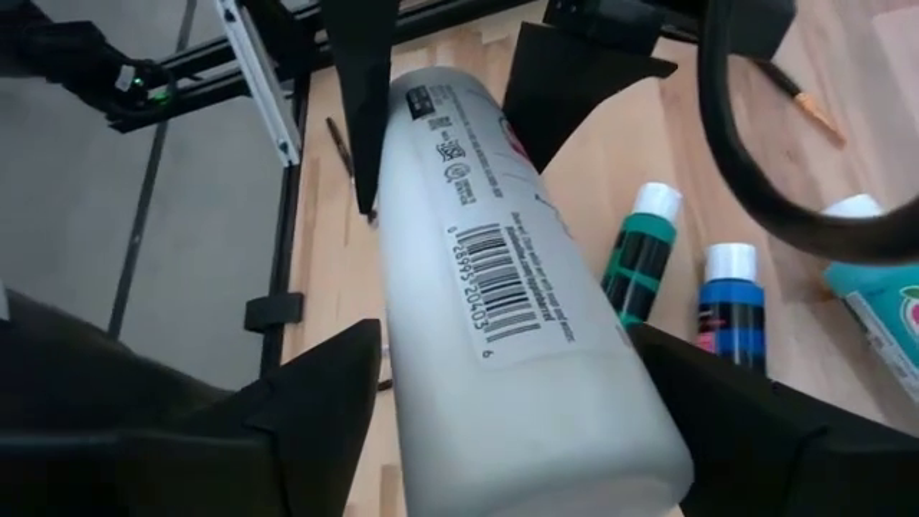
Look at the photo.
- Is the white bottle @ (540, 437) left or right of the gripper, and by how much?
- That's 0.1 cm right.
